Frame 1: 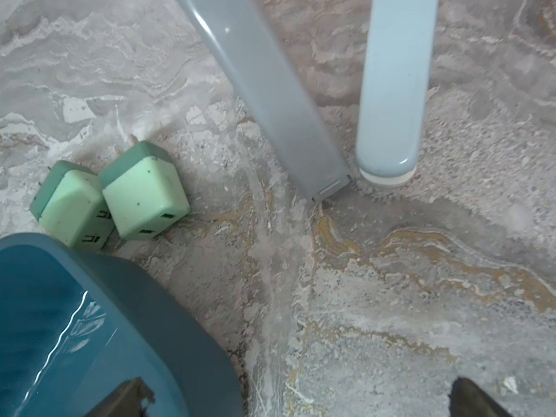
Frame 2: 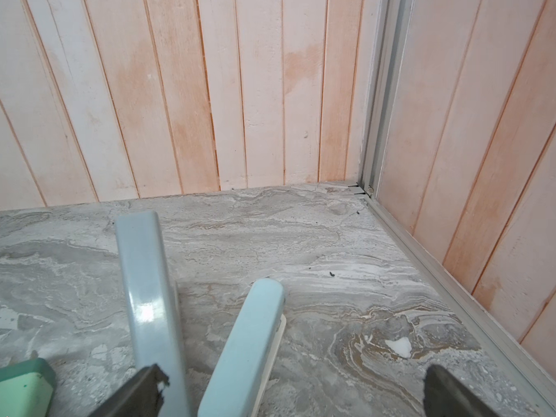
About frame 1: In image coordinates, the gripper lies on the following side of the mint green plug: right.
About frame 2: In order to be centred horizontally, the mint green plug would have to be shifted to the right.
